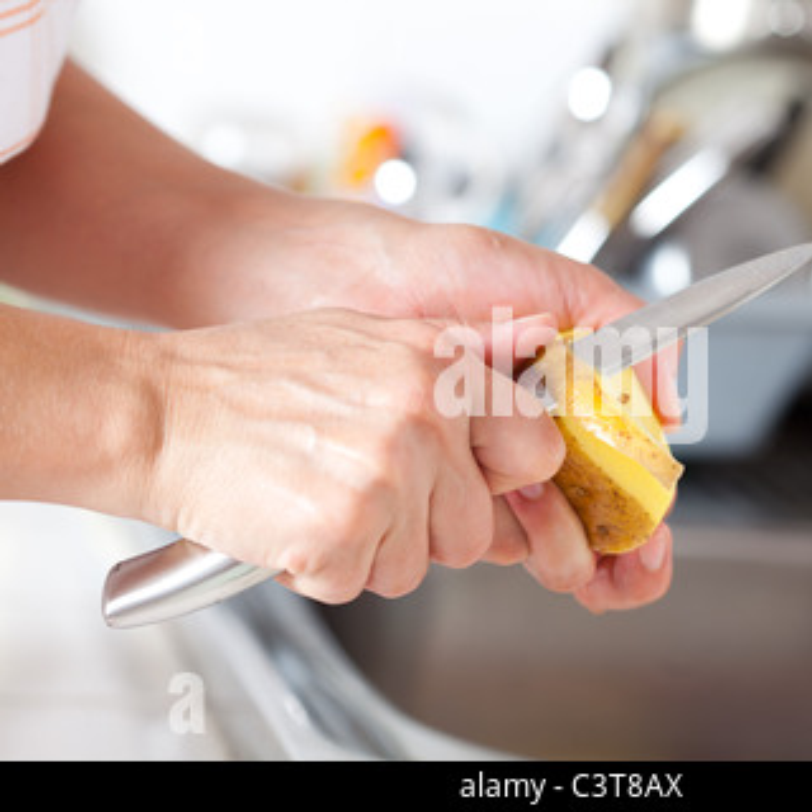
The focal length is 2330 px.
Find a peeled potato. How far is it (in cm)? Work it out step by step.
Pixel: (610, 452)
Edge pixels: (564, 341), (640, 544)
Size in pixels = sqrt((640 - 564)**2 + (544 - 341)**2) = 217 px
True size ~ 5.9 cm
Depth = focal length * true size / size in pixels = 2330 * 5.9 / 217 = 63.4 cm
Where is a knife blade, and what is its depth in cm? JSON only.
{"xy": [688, 310], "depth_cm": 61.1}
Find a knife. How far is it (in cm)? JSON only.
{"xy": [607, 351], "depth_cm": 61.6}
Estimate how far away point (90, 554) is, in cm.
94.1
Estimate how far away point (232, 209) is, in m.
0.720
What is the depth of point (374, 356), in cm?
56.4
